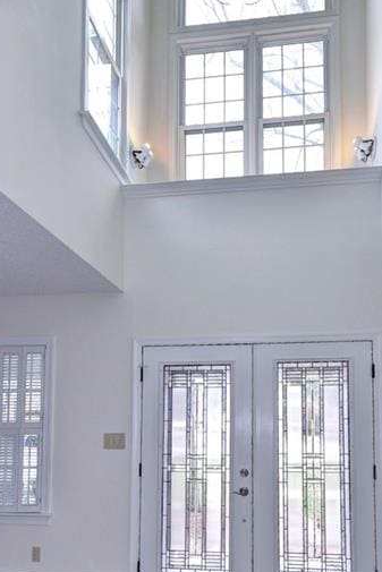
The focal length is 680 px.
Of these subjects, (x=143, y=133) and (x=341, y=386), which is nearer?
(x=341, y=386)

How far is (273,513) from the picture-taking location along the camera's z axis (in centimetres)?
481

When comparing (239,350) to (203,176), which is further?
(203,176)

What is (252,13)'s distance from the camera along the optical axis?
20.5 ft

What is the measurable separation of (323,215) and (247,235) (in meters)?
0.60

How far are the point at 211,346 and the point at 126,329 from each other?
684 mm

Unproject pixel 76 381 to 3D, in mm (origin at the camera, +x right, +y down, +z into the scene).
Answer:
(-884, 738, 5287)

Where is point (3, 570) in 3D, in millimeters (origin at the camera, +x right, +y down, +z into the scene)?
(-1392, 2124, 5119)

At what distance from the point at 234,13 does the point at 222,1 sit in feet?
3.60

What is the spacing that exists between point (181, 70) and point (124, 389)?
3063 mm

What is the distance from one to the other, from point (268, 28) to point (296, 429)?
11.9 ft

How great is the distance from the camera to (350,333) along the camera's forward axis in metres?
4.91

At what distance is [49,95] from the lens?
12.6 feet

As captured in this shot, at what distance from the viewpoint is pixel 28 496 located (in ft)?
17.0

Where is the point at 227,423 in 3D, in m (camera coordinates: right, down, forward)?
(0.27, 1.02, 4.99)

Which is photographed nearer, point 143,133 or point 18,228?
point 18,228

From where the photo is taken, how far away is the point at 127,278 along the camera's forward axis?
5335 millimetres

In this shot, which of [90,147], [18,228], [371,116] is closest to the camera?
[18,228]

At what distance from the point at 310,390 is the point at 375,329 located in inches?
25.9

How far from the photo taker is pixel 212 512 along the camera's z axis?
491cm

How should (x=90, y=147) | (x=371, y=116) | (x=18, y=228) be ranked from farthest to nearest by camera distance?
(x=371, y=116), (x=90, y=147), (x=18, y=228)

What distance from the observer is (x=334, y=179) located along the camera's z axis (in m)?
5.11

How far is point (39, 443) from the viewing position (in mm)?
5254
